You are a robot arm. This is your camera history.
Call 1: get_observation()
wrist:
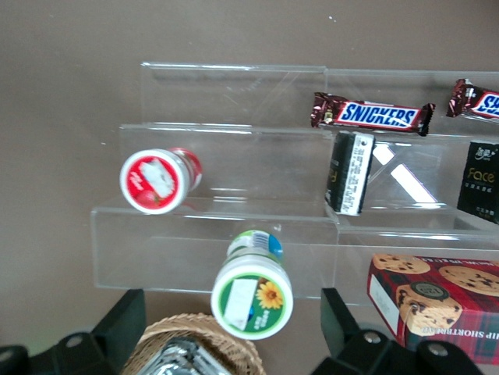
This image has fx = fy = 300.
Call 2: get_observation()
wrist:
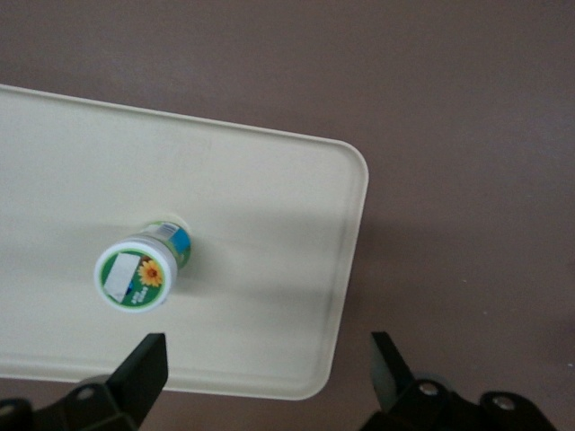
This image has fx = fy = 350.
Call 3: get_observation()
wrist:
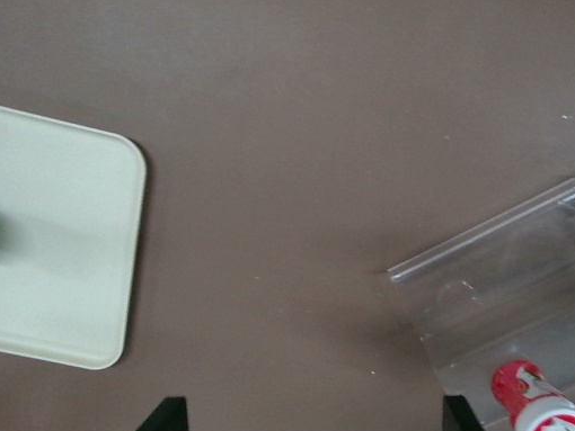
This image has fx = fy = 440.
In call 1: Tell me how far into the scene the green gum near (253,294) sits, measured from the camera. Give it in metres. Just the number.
0.196

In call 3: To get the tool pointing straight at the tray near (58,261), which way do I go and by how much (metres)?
left 0.301 / up 0.001

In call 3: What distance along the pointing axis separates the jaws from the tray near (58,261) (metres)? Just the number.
0.313

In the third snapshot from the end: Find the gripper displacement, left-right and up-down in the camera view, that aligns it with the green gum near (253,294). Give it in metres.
right 0.009 / down 0.022

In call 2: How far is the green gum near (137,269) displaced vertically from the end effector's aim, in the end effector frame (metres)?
up 0.004

